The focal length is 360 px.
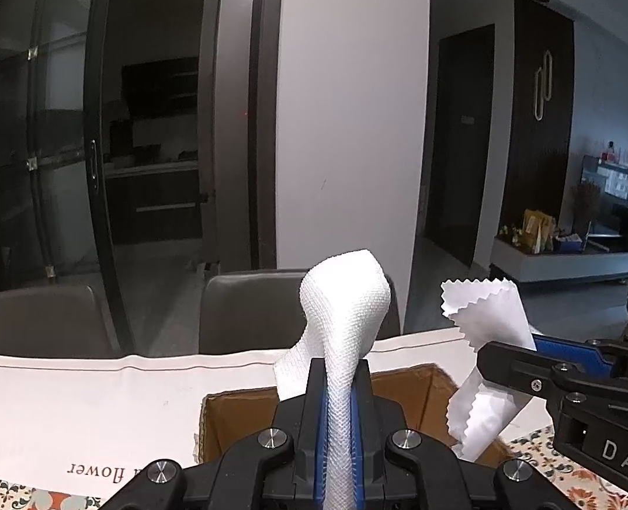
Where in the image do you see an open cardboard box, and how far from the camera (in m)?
(238, 425), 0.306 m

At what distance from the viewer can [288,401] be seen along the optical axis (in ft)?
0.315

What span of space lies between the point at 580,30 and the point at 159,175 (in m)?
3.898

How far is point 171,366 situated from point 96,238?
107.5 centimetres

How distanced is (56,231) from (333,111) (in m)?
1.301

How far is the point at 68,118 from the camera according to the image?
1160mm

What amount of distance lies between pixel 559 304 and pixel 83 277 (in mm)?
2997

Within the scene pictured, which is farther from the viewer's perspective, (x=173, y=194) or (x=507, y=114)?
(x=173, y=194)

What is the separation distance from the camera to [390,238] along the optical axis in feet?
4.834

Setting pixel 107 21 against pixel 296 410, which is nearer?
pixel 296 410

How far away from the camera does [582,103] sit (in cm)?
215.1

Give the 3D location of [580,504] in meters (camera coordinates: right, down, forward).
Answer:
(0.319, 0.298, 0.263)

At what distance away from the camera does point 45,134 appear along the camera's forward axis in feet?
3.782

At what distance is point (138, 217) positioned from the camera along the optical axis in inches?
120.61

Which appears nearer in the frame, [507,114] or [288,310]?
[288,310]

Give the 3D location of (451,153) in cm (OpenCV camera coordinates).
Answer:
(125.5, -95.6, 305.6)

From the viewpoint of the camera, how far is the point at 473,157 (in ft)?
8.876

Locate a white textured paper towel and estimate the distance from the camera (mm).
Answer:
(343,314), 112 mm

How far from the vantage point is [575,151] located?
2.288 meters
